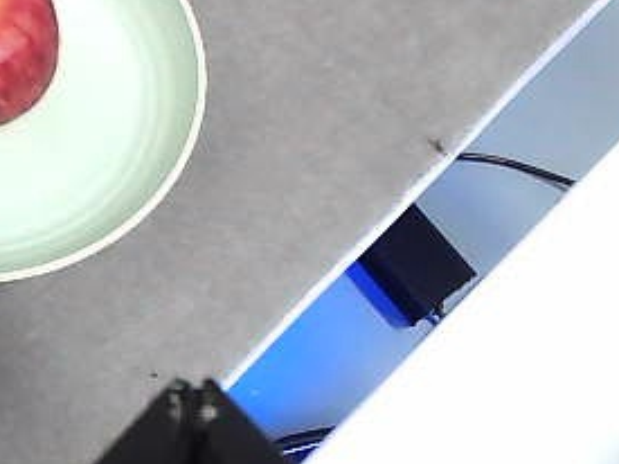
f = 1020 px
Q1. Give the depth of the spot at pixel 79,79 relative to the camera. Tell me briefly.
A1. The estimated depth of the spot at pixel 79,79 from the camera is 44.5 cm.

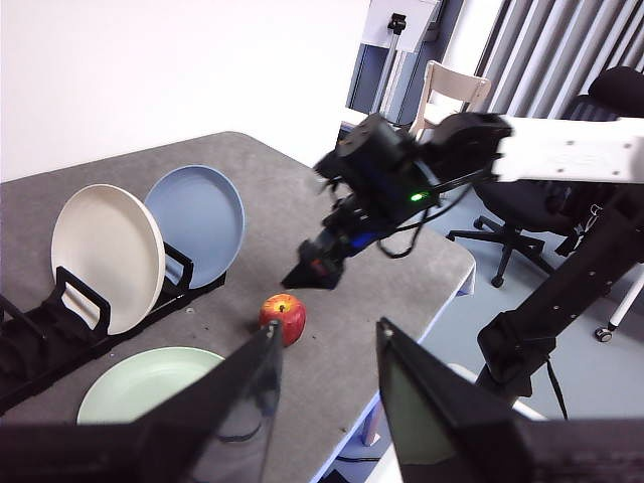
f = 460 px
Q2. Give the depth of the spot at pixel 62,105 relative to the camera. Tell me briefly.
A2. The estimated depth of the spot at pixel 62,105 from the camera is 88.8 cm.

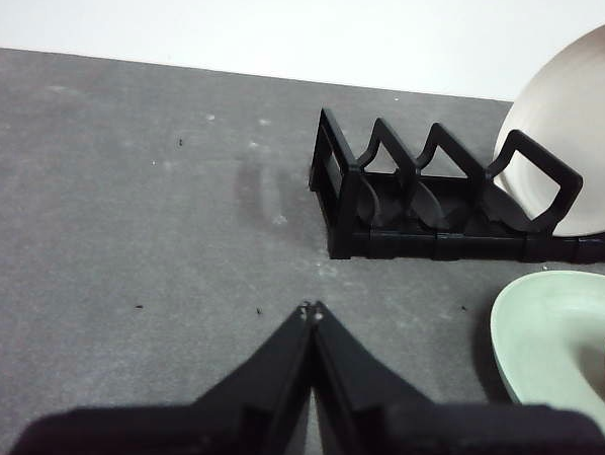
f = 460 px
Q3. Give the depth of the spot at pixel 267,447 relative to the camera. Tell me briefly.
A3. The estimated depth of the spot at pixel 267,447 from the camera is 7.2 cm.

